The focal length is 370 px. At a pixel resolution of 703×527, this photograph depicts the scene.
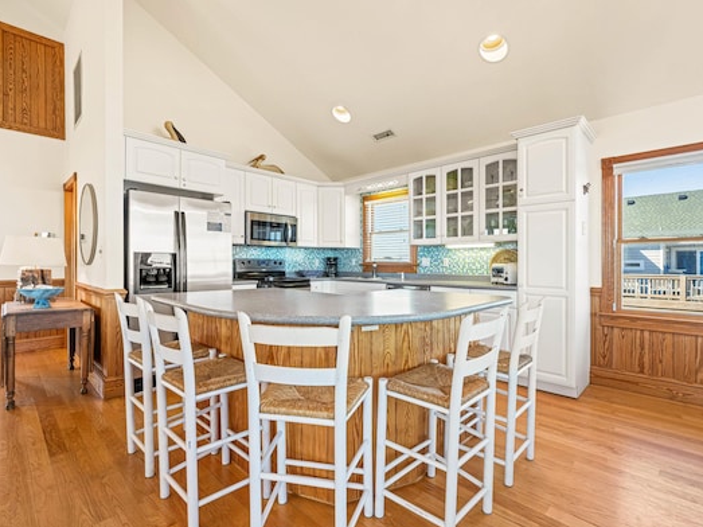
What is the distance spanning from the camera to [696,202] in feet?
9.96

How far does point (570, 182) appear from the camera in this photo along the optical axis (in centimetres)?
305

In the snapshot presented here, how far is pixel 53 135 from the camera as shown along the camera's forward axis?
15.4ft

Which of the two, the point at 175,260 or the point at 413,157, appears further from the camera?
the point at 413,157

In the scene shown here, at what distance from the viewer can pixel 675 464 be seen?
6.68ft

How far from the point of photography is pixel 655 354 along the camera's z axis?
10.3ft

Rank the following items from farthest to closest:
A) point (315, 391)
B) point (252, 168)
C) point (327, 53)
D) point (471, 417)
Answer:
point (252, 168)
point (327, 53)
point (471, 417)
point (315, 391)

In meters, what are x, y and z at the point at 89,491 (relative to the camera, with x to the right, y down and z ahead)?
(-1.30, 1.13, 1.85)

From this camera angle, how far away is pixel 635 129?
320cm

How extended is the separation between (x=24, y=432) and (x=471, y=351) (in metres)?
2.96

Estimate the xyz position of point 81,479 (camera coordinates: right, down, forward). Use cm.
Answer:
(-141, 113, 195)

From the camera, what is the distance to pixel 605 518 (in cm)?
162

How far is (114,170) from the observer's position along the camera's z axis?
124 inches

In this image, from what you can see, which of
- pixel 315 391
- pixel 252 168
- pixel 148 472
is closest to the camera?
pixel 315 391

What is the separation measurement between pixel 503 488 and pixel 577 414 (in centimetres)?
130

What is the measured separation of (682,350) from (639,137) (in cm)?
186

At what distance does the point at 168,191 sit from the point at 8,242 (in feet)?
4.53

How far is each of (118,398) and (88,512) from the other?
1.64 m

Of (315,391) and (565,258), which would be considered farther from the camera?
(565,258)

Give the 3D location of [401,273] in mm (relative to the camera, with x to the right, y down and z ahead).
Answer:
(693, 140, 5035)

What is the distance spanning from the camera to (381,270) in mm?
5303

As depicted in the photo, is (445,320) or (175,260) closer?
(445,320)

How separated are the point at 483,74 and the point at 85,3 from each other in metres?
3.93
